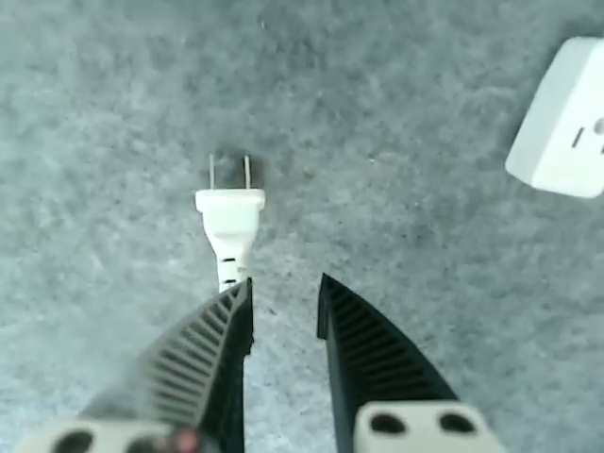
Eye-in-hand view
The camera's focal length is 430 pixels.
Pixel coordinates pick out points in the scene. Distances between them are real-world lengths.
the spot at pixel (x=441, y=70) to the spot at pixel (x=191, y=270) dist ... 0.130 m
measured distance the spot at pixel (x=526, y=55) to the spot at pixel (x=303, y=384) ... 0.182 m
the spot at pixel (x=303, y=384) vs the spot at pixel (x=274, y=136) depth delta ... 0.067 m
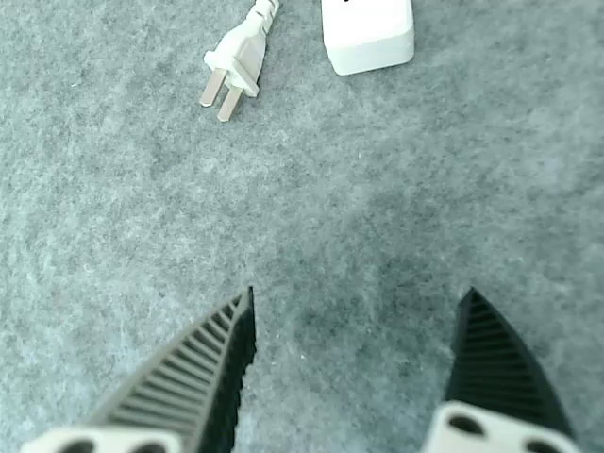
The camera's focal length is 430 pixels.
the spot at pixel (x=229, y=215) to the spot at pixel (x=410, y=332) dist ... 0.077 m
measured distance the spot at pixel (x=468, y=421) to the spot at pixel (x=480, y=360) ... 0.019 m
